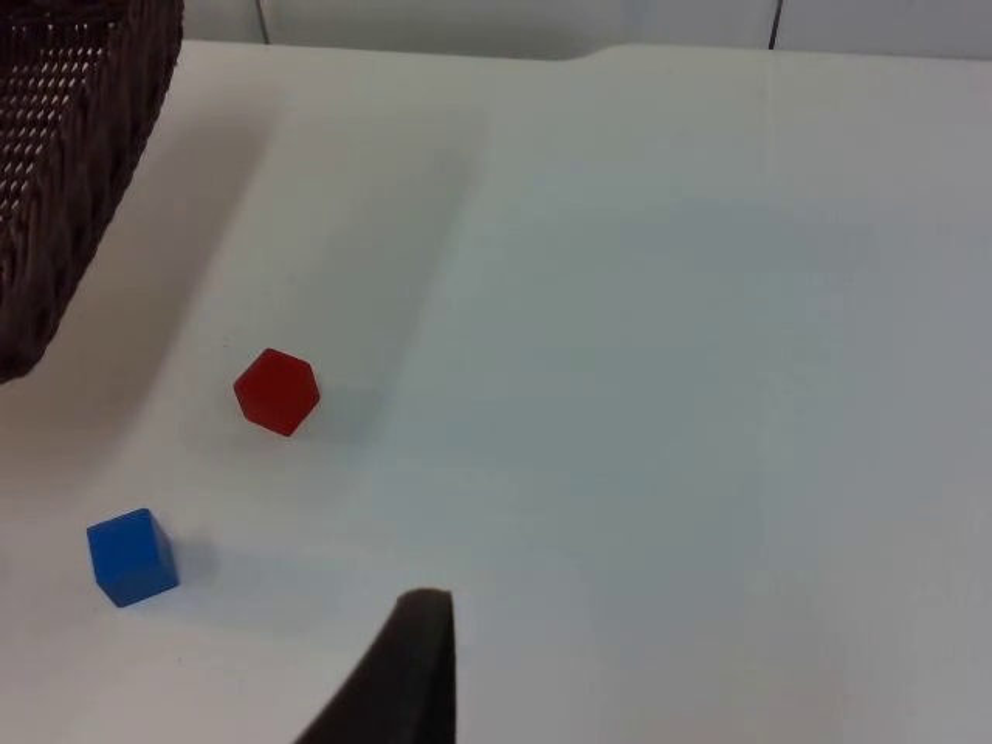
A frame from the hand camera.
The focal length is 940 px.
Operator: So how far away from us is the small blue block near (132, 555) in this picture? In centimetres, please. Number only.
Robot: 41.7
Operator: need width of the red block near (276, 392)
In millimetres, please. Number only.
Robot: 39
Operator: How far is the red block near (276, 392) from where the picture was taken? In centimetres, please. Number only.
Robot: 47.9
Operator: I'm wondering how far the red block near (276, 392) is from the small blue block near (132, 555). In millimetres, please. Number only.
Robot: 106
